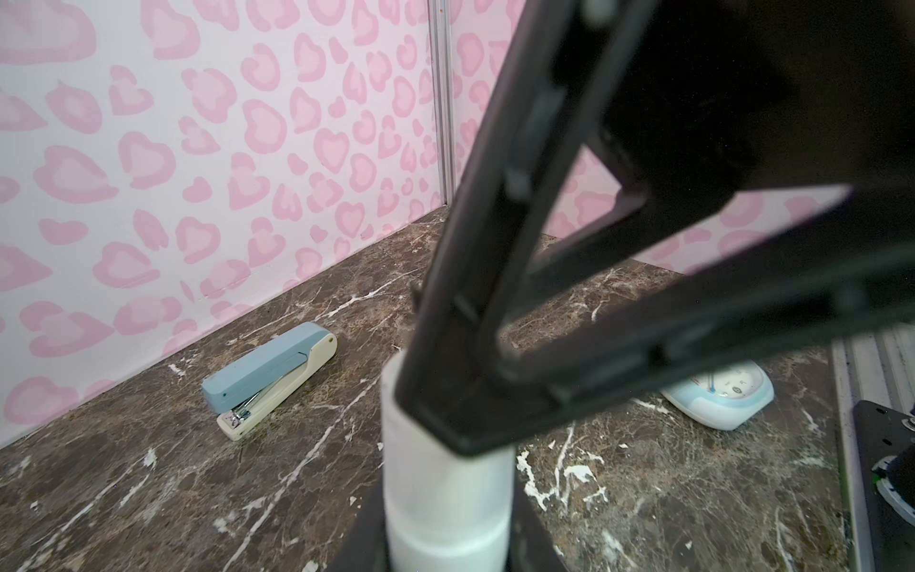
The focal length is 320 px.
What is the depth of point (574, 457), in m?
0.32
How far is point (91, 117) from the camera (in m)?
0.37
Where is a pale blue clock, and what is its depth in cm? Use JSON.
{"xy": [717, 396], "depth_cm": 31.7}
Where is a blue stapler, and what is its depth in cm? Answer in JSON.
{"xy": [269, 379], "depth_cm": 37.2}
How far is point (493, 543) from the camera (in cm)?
6.0
